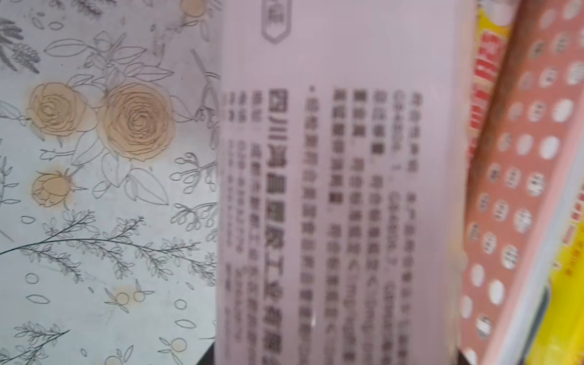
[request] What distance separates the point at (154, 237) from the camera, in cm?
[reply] 20.0 cm
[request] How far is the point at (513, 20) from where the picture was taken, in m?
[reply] 0.143 m
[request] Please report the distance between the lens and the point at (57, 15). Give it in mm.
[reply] 181 mm
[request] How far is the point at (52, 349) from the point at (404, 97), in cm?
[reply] 23.8 cm
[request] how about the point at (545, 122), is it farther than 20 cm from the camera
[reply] No
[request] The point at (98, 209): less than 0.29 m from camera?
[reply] Yes
